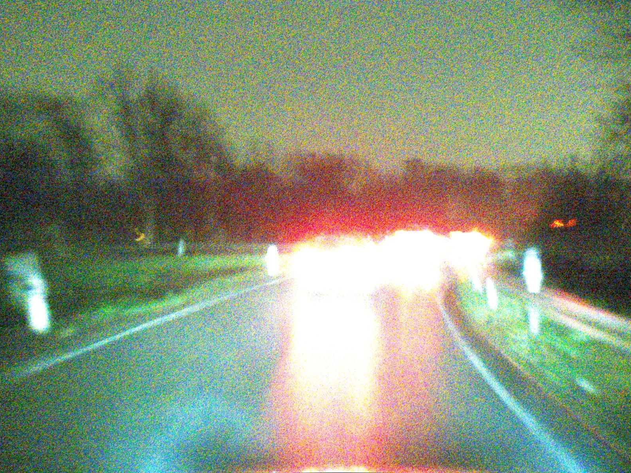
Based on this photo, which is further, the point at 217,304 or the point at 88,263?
the point at 88,263

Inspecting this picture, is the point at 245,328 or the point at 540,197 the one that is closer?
the point at 245,328

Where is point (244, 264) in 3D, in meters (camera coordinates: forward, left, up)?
(35.59, 3.93, -1.48)

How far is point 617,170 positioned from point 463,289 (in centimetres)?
1016

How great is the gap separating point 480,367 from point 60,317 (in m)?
8.40

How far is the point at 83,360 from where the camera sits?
7923 mm

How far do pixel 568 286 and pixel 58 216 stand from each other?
56340 millimetres

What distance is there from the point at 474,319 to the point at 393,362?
4.25 meters

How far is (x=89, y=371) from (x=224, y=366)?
1488 mm

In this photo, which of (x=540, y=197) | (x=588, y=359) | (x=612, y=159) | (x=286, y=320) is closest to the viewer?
(x=588, y=359)

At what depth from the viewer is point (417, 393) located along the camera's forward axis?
249 inches

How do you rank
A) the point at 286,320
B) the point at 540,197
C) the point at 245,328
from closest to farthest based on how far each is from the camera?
the point at 245,328 < the point at 286,320 < the point at 540,197

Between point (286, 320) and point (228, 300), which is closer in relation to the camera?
point (286, 320)

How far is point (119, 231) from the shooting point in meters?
67.6

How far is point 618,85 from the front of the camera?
10589 millimetres

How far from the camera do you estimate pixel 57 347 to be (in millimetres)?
8726

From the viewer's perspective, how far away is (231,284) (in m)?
19.0

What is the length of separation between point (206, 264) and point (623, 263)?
2422cm

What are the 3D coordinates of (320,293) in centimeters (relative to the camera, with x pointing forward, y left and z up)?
(1414, -12, -120)

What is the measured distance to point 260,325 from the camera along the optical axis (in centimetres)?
1065

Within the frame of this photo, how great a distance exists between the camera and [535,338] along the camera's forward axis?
9193 millimetres

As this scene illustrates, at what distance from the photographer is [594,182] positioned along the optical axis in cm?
2283

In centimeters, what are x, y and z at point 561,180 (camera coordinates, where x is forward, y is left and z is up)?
(2317, -908, 196)
